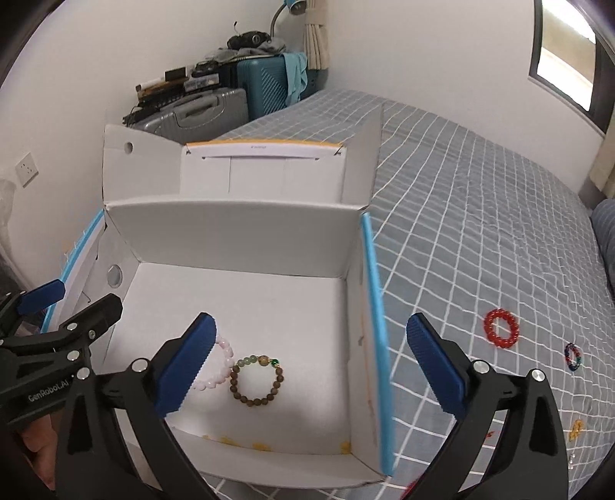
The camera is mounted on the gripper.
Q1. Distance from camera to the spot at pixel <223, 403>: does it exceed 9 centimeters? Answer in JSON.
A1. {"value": true}

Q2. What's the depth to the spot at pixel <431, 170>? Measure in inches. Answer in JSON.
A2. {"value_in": 23.3}

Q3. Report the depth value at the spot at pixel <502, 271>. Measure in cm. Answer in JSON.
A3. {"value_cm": 34.7}

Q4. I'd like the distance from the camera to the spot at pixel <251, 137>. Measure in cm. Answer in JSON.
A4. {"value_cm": 67.4}

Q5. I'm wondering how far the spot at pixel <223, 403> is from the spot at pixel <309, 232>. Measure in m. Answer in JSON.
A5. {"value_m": 0.210}

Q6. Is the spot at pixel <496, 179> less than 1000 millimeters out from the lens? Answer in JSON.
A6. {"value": true}

